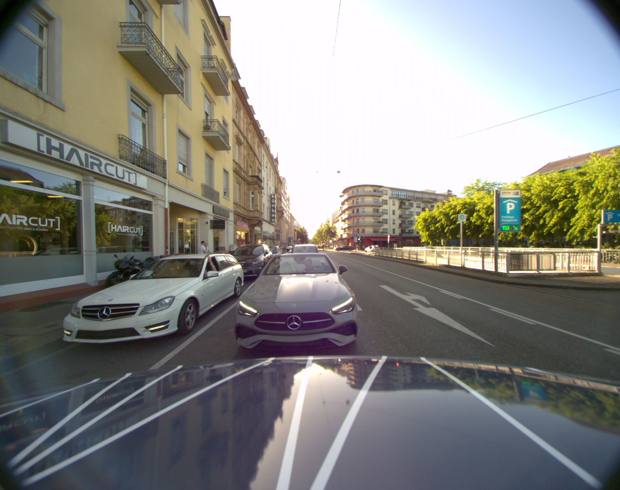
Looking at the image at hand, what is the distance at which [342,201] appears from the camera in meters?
72.2

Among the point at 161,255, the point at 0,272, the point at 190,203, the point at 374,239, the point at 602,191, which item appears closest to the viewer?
the point at 0,272

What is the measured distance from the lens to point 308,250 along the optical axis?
39.4 feet

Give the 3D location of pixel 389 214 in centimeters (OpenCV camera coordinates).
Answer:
(2291, -949, 6383)

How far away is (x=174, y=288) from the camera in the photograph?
423cm

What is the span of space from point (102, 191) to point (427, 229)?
115 feet

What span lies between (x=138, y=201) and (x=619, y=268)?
83.3ft

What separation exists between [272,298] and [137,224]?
906cm

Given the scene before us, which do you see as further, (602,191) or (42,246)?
(602,191)

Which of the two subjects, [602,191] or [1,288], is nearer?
[1,288]

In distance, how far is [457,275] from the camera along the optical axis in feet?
37.3

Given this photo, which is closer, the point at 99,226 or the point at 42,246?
the point at 42,246

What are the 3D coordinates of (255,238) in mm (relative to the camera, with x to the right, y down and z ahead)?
(-6718, -1106, 26066)

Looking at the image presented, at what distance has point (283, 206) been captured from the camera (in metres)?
55.6

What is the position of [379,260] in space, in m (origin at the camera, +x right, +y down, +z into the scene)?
(6.89, 1.32, 22.05)

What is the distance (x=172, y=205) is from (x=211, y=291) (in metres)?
8.11

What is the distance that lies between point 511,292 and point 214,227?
15548 millimetres

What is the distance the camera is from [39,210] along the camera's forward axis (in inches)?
378

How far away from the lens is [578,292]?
7.27m

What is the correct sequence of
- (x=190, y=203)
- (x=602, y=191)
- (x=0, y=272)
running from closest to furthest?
(x=0, y=272)
(x=190, y=203)
(x=602, y=191)

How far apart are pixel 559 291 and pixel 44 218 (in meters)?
20.8

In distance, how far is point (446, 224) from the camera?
95.7 ft

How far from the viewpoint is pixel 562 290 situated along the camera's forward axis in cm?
744
